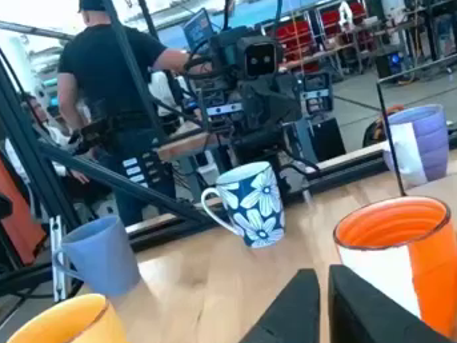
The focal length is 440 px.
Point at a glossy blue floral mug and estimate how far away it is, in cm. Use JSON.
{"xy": [247, 187], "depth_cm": 57.9}
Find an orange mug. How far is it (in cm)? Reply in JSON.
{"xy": [407, 274], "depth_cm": 29.6}
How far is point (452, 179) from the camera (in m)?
0.51
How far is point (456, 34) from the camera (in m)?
4.24
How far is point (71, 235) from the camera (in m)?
0.64
